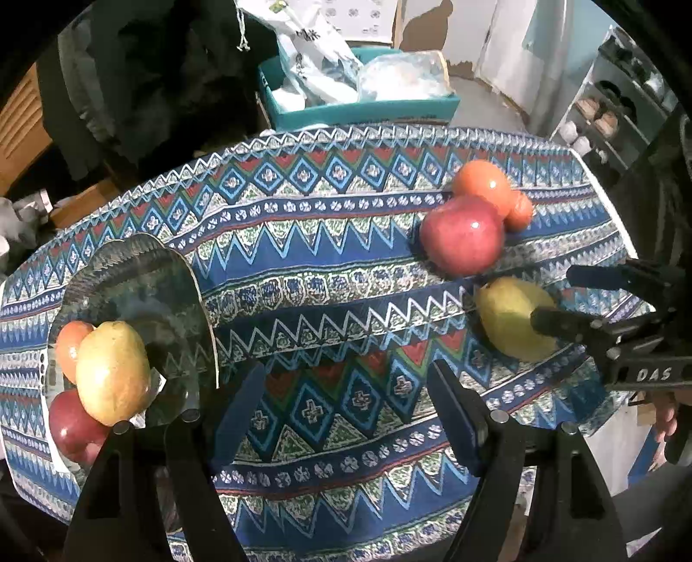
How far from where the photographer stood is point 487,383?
0.611 feet

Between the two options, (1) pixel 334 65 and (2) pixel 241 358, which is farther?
(1) pixel 334 65

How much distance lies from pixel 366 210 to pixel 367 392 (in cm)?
16.0

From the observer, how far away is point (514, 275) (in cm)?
23.6

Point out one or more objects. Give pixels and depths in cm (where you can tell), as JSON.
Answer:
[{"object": "yellow-red fruit", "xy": [113, 372]}, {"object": "orange fruit", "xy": [69, 350]}, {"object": "red apple", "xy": [74, 426]}, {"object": "glass plate", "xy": [130, 247]}, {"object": "teal box", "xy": [359, 108], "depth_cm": 34.6}]

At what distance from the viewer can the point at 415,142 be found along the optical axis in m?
0.266

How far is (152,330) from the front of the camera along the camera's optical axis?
187mm

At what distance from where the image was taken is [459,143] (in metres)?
0.273

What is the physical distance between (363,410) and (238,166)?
0.246 metres

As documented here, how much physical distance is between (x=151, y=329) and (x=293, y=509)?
18.5cm

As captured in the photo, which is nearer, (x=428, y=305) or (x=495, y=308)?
(x=495, y=308)

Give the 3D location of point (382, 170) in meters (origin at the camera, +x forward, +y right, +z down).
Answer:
(0.258, 0.040, -0.128)

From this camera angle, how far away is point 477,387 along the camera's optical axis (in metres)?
0.185

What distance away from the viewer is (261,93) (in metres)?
0.368

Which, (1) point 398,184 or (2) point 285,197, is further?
(1) point 398,184

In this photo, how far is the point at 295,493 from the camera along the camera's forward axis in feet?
0.432

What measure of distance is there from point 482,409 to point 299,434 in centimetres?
11.9

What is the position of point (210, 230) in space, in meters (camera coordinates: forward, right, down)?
(0.207, -0.116, -0.053)
